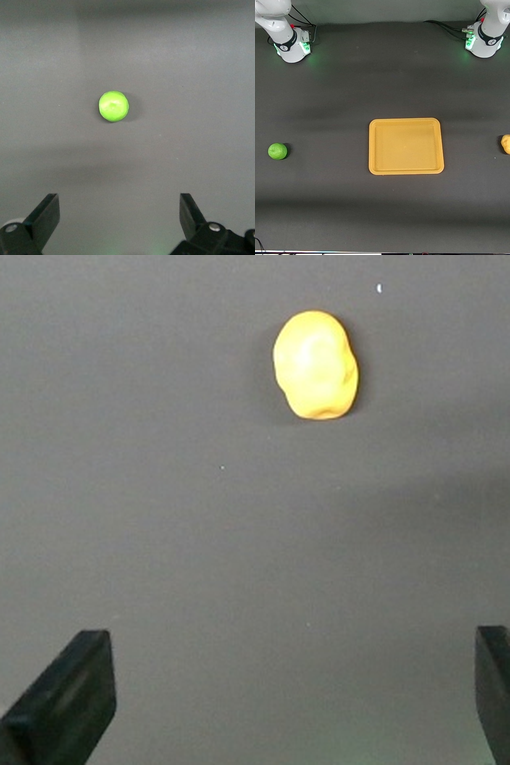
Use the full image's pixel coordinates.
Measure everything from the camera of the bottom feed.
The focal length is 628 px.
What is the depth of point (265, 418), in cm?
57.6
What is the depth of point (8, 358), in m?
0.566
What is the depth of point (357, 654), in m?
0.635
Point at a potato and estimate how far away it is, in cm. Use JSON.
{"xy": [316, 365], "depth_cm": 51.1}
